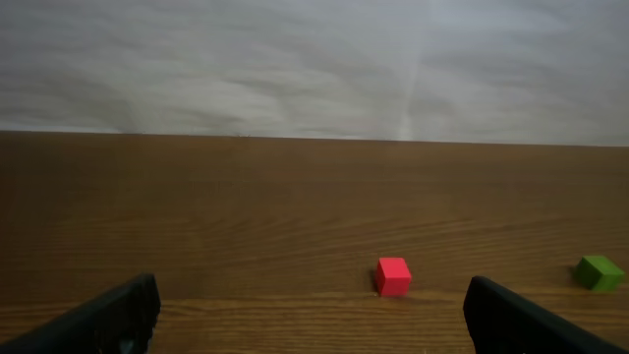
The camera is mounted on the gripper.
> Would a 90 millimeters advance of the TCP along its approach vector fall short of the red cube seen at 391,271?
Yes
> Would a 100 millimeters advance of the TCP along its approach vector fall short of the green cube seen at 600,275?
Yes
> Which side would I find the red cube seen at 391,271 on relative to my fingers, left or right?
right
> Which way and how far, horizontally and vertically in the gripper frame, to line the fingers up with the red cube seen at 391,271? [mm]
right by 71, down by 145
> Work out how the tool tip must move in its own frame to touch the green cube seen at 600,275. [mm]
right by 294, down by 165, forward by 199
